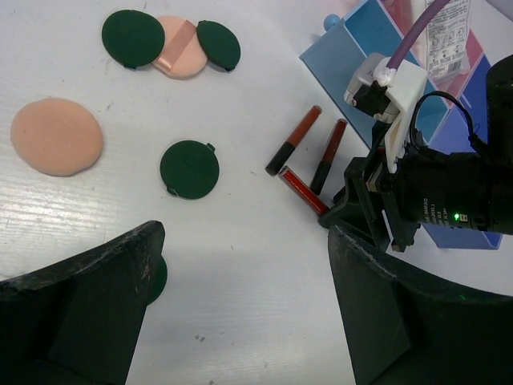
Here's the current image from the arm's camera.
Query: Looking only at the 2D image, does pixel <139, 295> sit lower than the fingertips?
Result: yes
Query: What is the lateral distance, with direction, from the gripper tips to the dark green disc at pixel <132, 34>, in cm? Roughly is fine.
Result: left: 10
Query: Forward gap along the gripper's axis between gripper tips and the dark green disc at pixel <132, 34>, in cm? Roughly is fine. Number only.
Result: 20
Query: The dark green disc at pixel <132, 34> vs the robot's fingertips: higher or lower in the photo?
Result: higher
